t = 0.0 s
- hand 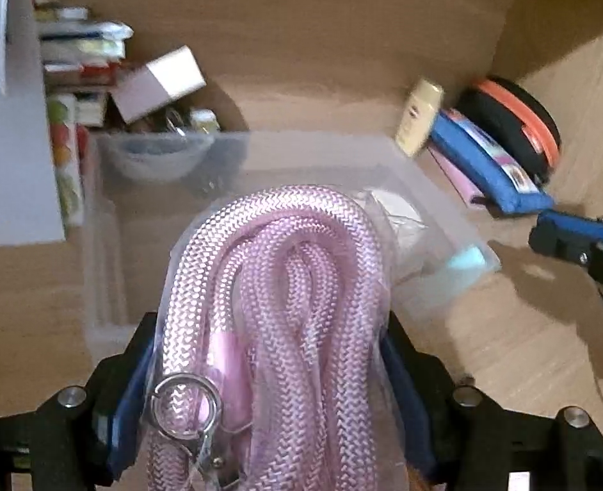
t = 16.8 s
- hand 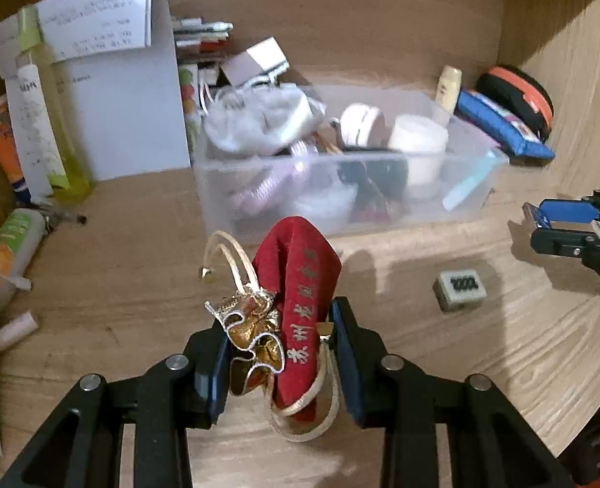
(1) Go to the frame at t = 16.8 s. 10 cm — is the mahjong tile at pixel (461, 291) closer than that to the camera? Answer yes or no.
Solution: no
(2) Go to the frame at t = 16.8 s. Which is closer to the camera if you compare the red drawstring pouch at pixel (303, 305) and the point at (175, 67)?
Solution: red drawstring pouch at pixel (303, 305)
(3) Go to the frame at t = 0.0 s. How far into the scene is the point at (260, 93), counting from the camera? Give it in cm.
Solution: 39.2
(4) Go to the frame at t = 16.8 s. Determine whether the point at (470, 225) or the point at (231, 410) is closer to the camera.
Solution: point at (231, 410)
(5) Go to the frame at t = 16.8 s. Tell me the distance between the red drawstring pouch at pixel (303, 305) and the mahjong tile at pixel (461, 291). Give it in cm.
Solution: 14.0
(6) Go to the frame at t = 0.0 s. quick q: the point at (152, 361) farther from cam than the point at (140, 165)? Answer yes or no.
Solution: no
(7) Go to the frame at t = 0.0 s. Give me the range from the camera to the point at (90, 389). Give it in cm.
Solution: 7.6
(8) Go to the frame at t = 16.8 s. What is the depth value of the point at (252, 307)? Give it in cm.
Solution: 9.5
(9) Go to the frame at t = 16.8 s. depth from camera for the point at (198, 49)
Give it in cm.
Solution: 22.7
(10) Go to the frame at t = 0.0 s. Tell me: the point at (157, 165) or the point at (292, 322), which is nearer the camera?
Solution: point at (292, 322)
